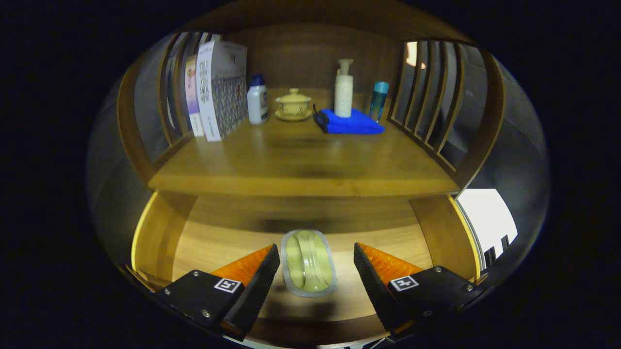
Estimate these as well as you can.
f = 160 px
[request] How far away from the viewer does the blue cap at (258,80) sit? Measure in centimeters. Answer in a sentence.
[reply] The blue cap at (258,80) appears at a camera distance of 24.9 cm.
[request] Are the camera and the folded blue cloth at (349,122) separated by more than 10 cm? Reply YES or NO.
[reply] YES
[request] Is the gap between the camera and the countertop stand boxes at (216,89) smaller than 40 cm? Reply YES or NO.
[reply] YES
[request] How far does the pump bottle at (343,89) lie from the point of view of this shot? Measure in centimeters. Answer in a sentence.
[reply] In camera coordinates, the pump bottle at (343,89) has a depth of 31.0 cm.
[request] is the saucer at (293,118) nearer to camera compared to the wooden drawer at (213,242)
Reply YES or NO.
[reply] NO
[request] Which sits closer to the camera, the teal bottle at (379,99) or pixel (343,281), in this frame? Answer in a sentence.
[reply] In the depth comparison of the teal bottle at (379,99) and pixel (343,281), the closer one is pixel (343,281).
